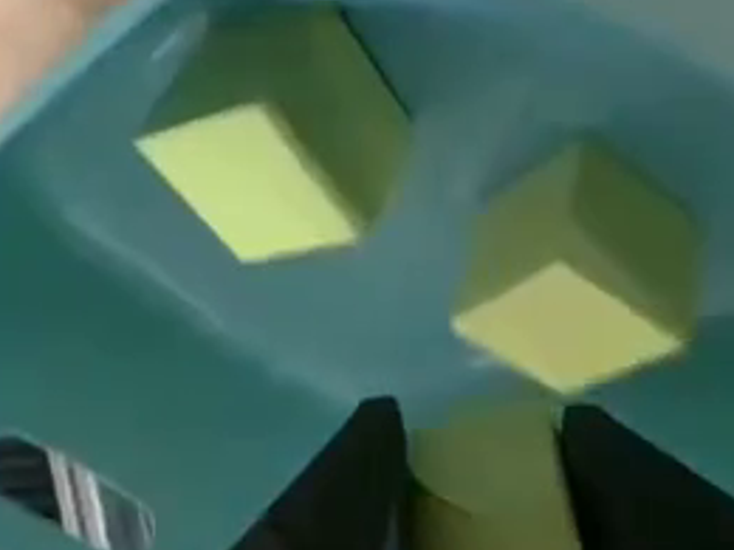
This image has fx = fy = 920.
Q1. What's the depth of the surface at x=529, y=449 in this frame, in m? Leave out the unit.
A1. 0.089

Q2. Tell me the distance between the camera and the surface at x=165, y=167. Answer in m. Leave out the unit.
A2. 0.154

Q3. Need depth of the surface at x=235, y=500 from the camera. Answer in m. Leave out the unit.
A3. 0.259

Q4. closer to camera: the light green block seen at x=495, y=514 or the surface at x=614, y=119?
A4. light green block seen at x=495, y=514

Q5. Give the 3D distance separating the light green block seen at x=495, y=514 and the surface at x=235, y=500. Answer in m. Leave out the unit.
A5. 0.187

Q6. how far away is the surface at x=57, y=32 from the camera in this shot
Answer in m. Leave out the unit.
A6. 0.187

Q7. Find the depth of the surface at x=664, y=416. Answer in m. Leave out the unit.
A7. 0.200

